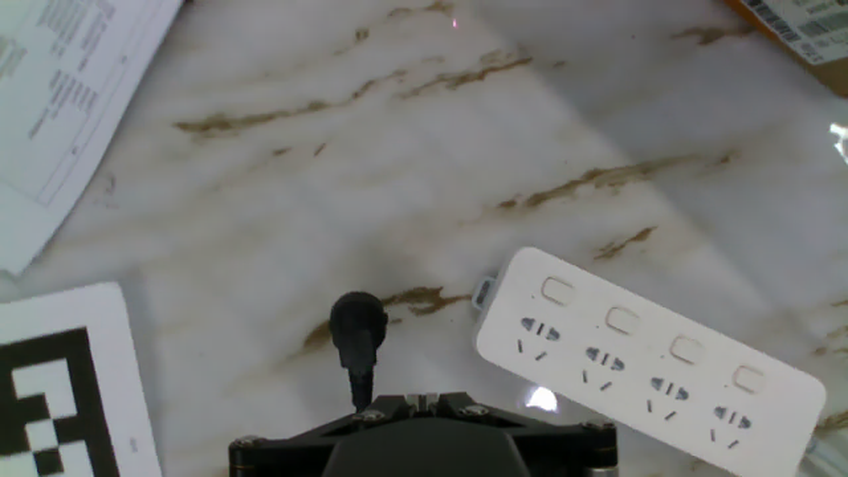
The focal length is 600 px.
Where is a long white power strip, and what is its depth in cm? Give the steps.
Pixel: (573, 331)
Opposite edges: (486, 292), (808, 441)
Span in the image = sqrt((808 - 486)**2 + (441 - 292)**2) = 355 px
Physical span ~ 21.2 cm
Distance from the camera = focal length * physical span / span in the image = 600 * 21.2 / 355 = 35.8 cm
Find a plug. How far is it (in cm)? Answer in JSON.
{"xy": [358, 316], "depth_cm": 33.8}
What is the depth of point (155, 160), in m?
0.377
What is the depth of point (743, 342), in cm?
38.7
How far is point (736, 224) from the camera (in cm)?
38.9
